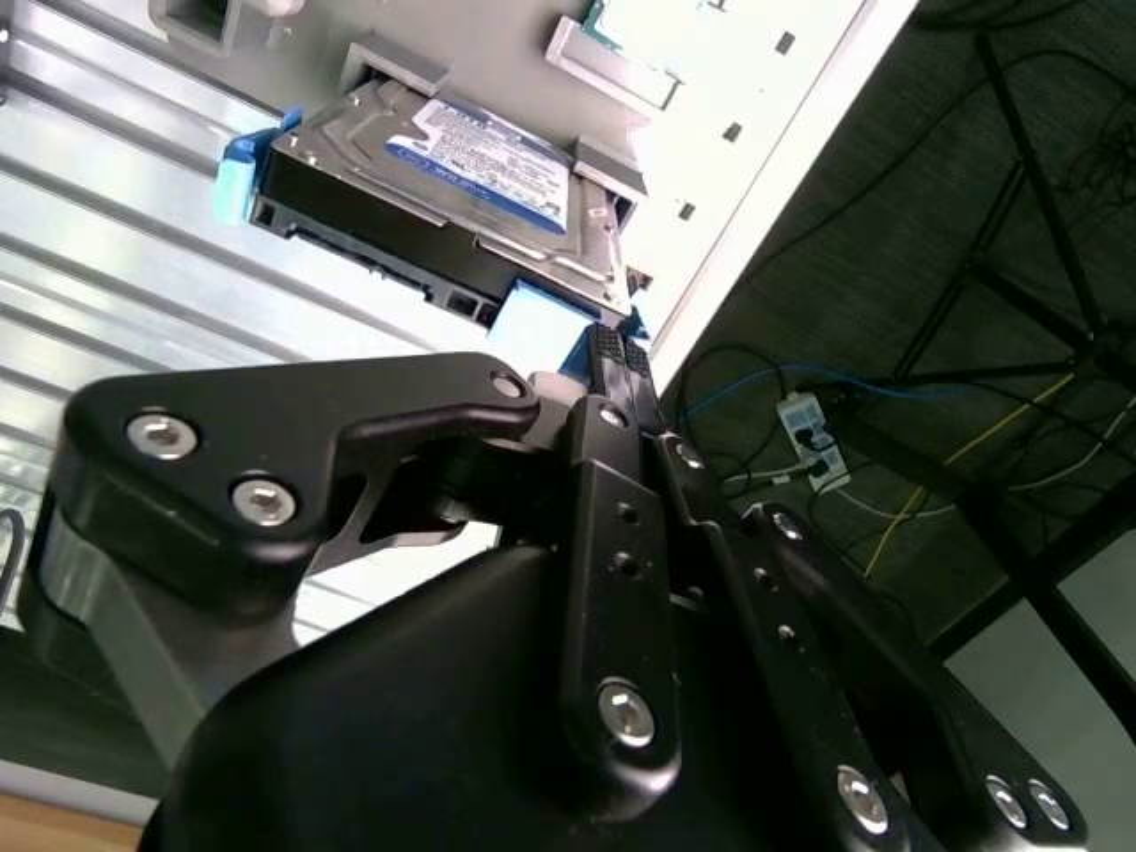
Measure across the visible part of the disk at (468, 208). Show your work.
True size ~ 9.9 cm
Opposite edges: (292, 131), (625, 277)
Size in the image = sqrt((625 - 292)**2 + (277 - 131)**2) = 364 px
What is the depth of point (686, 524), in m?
0.108
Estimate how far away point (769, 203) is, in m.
0.328
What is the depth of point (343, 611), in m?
0.476
